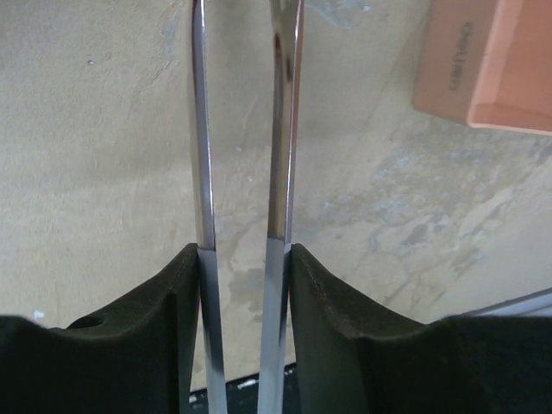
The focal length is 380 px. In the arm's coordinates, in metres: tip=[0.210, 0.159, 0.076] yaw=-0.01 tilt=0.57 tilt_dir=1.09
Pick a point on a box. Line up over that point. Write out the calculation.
Box: at (512, 73)
Where the gripper would land: (213, 197)
Error right in the picture: about 0.180 m
Error up in the picture: about 0.064 m
Picture right, in the arm's axes = (cos(yaw), sin(yaw)) = (cos(-0.01), sin(-0.01)) = (1.000, -0.010)
Picture up, in the arm's axes = (-sin(yaw), cos(yaw)) = (0.010, 1.000)
Move = error right * picture right + error up * picture up = 0.180 * (1.000, -0.010) + 0.064 * (0.010, 1.000) = (0.181, 0.062) m
New position = tip + move = (0.210, 0.159) + (0.181, 0.062) = (0.391, 0.221) m
Distance to move = sqrt(0.181^2 + 0.062^2) = 0.191 m
Lined up before moving (within 0.02 m)? 0.191 >= 0.02, so no
